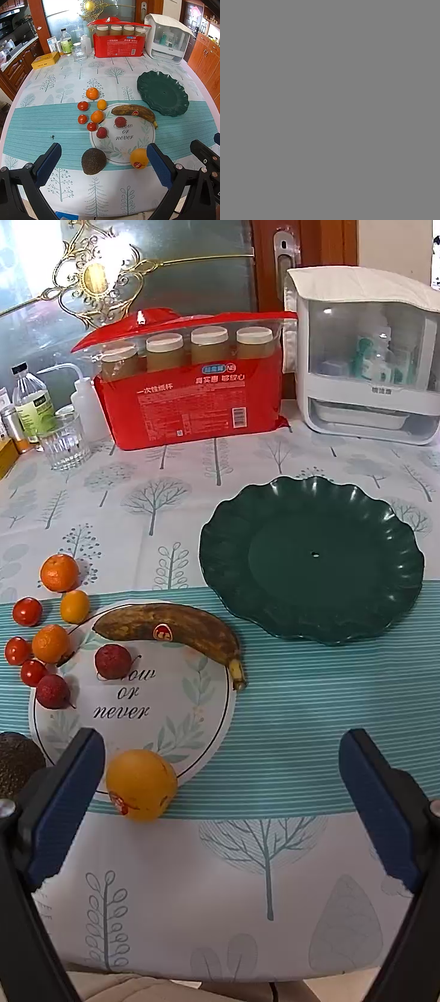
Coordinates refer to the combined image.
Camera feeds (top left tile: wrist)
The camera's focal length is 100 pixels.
**Question:** Depth to the tree-printed tablecloth at <69, 79>, please. Report lengths in centimeters.
**Answer:** 44.0 centimeters

**Question:** Depth to the surface at <173, 122>, please. Report lengths in centimeters.
**Answer:** 32.6 centimeters

**Question:** Depth to the surface at <73, 192>, please. Report lengths in centimeters.
**Answer:** 20.3 centimeters

**Question:** Depth to the surface at <105, 131>, please. Report lengths in centimeters.
**Answer:** 28.3 centimeters

**Question:** Depth to the surface at <45, 72>, please. Report lengths in centimeters.
**Answer:** 49.5 centimeters

**Question:** Depth to the surface at <81, 29>, please. Report lengths in centimeters.
**Answer:** 53.0 centimeters

